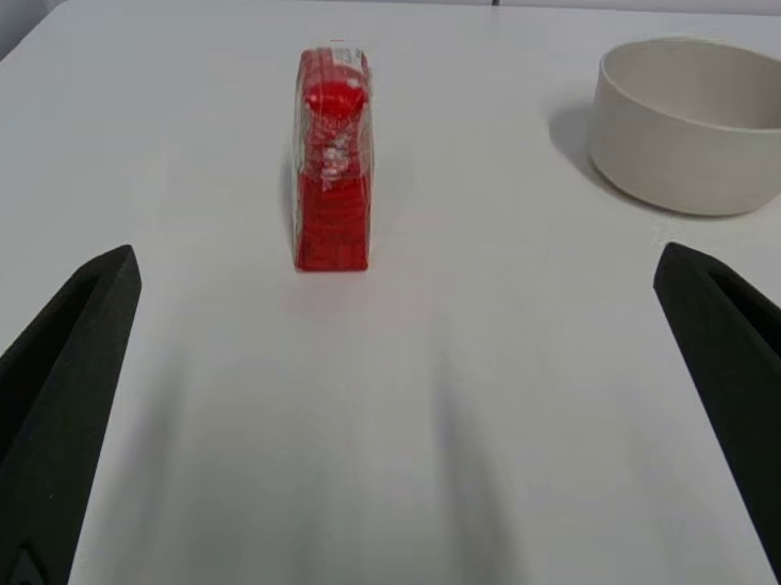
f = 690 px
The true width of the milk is 3.2 cm.
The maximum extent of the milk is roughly 9.7 cm.
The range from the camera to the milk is 27.7 cm.
